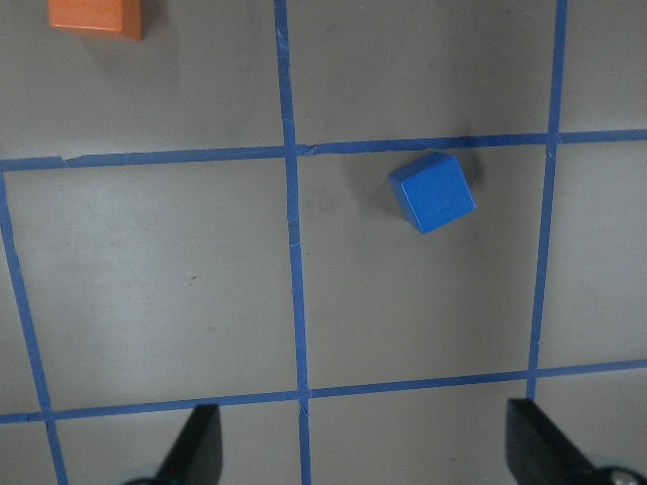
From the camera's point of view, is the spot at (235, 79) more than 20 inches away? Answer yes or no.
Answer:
No.
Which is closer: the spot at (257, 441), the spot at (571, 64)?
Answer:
spot at (571, 64)
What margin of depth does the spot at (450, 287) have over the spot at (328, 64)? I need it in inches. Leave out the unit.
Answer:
2.5
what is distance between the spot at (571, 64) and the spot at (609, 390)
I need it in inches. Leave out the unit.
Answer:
13.4
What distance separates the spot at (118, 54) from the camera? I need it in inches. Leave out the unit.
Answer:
14.8
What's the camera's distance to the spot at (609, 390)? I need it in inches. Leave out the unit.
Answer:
19.8
